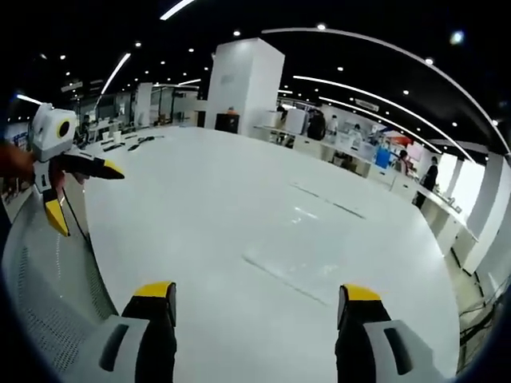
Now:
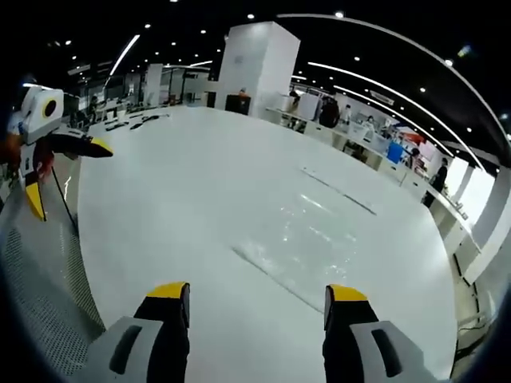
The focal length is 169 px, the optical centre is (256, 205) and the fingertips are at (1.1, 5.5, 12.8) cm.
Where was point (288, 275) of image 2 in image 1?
[293, 277]
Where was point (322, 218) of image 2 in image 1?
[317, 226]
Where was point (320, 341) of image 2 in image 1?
[333, 340]
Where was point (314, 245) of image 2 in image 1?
[312, 249]
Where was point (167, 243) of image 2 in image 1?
[179, 255]
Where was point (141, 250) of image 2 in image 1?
[156, 262]
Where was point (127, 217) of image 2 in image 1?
[139, 233]
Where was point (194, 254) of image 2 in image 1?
[205, 264]
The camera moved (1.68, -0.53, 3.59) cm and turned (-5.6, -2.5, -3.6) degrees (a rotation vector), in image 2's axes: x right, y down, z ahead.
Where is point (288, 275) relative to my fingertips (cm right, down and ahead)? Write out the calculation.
Same point in image 1: (293, 277)
Lens distortion: too large to triangulate
Depth ~ 21.8 cm
Right of the camera ~ 4.5 cm
Down from the camera ~ 9.7 cm
From the fingertips = (right, down, depth) - fingertips = (4.5, 9.7, 21.8) - (1.1, 5.5, 12.8) = (3.4, 4.2, 9.0) cm
Between the fingers? no
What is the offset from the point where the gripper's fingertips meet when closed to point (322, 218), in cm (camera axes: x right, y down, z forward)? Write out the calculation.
Same point in image 1: (317, 226)
Lens distortion: small
Without the rotation = (317, 226) rotated by (5.6, 2.5, 3.6) degrees = (324, 214)
Shift in y = 214 - 218 = -4 px, too small to triangulate
Depth ~ 33.8 cm
Right of the camera ~ 13.9 cm
Down from the camera ~ 2.6 cm
From the fingertips = (right, down, depth) - fingertips = (13.9, 2.6, 33.8) - (1.1, 5.5, 12.8) = (12.8, -2.9, 21.0) cm
Between the fingers? no
